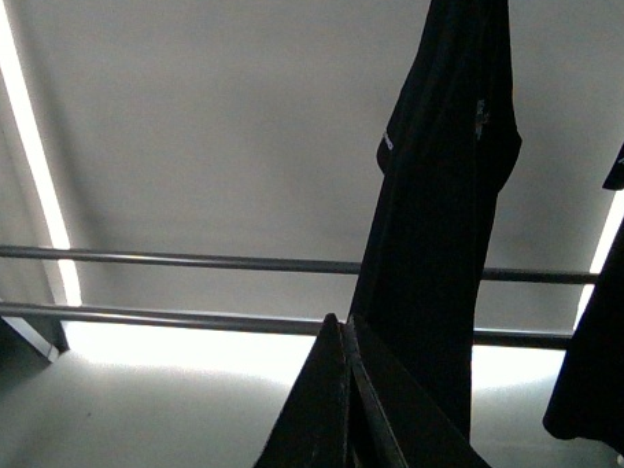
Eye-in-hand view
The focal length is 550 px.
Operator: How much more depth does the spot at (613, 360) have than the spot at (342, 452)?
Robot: 748 mm
